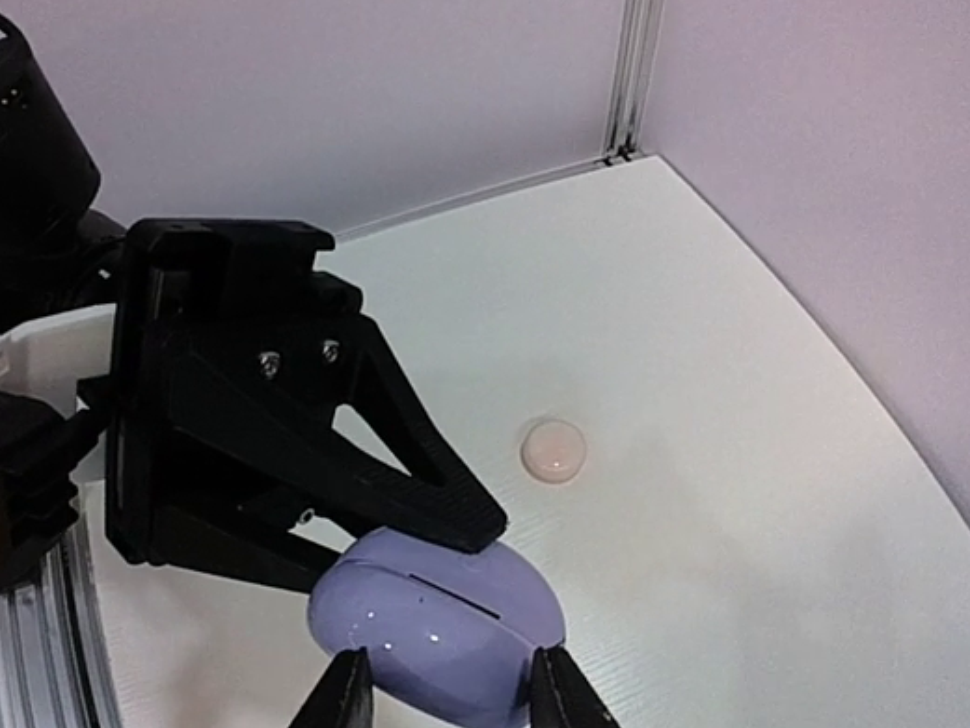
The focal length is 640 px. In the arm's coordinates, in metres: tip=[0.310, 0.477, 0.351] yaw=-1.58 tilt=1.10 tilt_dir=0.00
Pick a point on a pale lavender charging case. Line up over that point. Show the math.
Pale lavender charging case: pixel (449, 624)
Where the gripper would land: (451, 685)
Error right in the image ≈ 0.000 m
Error up in the image ≈ 0.011 m
Image right, in the arm's axes = (cos(yaw), sin(yaw)) = (cos(-1.58), sin(-1.58)) = (-0.009, -1.000)
Image up, in the arm's axes = (-sin(yaw), cos(yaw)) = (1.000, -0.009)
Move = error right * image right + error up * image up = 0.000 * (-0.009, -1.000) + 0.011 * (1.000, -0.009) = (0.011, 0.000) m
New position = tip + move = (0.310, 0.477) + (0.011, 0.000) = (0.321, 0.477) m
Distance to move = sqrt(0.011^2 + 0.000^2) = 0.011 m
Lined up to begin with (within 0.02 m)? 0.011 < 0.02, so yes
